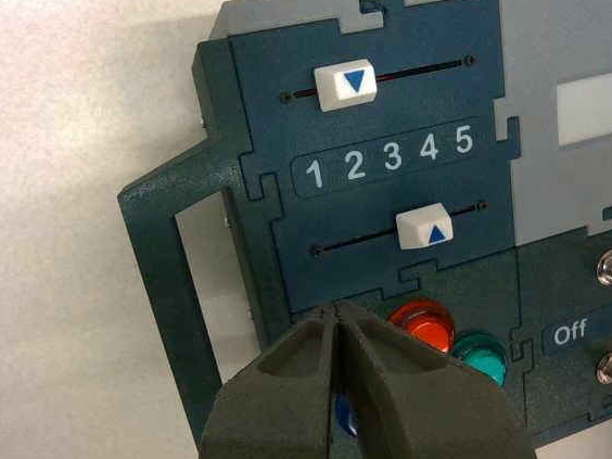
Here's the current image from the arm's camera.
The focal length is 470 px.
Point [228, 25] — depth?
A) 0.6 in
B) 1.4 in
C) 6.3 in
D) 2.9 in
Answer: C)
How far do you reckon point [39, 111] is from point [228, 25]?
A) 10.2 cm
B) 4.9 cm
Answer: A)
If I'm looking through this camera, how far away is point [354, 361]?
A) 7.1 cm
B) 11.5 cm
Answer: B)
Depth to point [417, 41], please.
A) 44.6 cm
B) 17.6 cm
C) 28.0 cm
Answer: B)
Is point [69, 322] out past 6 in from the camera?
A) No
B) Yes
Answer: B)
